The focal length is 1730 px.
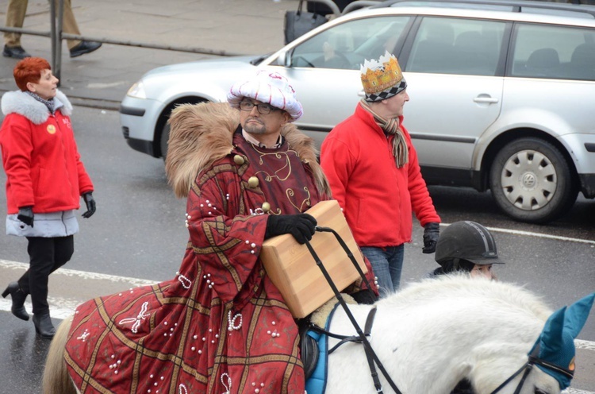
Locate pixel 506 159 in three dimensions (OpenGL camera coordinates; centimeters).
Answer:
(203, 37, -1672)

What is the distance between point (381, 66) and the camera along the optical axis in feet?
29.7

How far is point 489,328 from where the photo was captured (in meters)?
5.51

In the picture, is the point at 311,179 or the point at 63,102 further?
the point at 63,102

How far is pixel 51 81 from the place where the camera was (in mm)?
11625

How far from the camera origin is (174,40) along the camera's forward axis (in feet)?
102

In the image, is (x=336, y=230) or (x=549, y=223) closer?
(x=336, y=230)

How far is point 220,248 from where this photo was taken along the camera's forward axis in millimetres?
6492

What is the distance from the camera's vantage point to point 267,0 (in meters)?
38.8

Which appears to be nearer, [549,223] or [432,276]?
[432,276]

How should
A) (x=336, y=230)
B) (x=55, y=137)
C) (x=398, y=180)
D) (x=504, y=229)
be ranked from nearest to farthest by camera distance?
(x=336, y=230), (x=398, y=180), (x=55, y=137), (x=504, y=229)

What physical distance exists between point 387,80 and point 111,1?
29594mm

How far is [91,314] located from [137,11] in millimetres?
29074

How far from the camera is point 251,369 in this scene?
639 centimetres

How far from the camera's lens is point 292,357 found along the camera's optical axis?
6.32 metres

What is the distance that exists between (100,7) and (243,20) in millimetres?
3497

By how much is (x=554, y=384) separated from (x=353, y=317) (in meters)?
1.19

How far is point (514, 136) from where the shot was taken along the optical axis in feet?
54.9

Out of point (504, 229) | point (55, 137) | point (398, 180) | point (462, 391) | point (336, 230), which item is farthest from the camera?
point (504, 229)

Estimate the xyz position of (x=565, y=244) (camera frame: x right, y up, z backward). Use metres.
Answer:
(2.43, -0.43, -15.66)

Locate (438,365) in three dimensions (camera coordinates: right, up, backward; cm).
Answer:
(47, -56, -570)

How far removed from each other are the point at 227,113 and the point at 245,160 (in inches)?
17.2

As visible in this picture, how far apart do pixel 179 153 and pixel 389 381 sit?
5.41 ft
